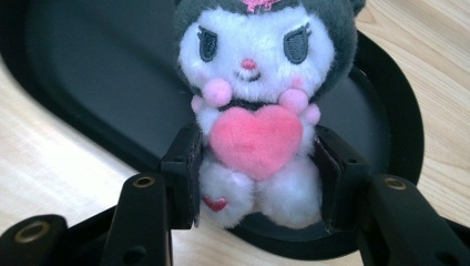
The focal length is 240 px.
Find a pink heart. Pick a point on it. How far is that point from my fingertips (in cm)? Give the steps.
Where the fingertips would meet: at (253, 146), depth ≈ 11.2 cm
Pink heart: at (255, 140), depth ≈ 6.6 cm
Forward = object depth - fingertip depth = 6.6 - 11.2 = -4.6 cm
Right of the fingertips ≈ -0.3 cm
Down from the fingertips ≈ -0.5 cm
Distance = sqrt(forward^2 + right^2 + down^2) = sqrt((-4.6)^2 + (-0.3)^2 + (-0.5)^2) = 4.6 cm
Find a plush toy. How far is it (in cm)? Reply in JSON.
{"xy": [266, 50], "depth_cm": 6.6}
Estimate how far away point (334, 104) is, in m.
0.18
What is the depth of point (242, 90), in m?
0.07
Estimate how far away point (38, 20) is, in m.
0.17
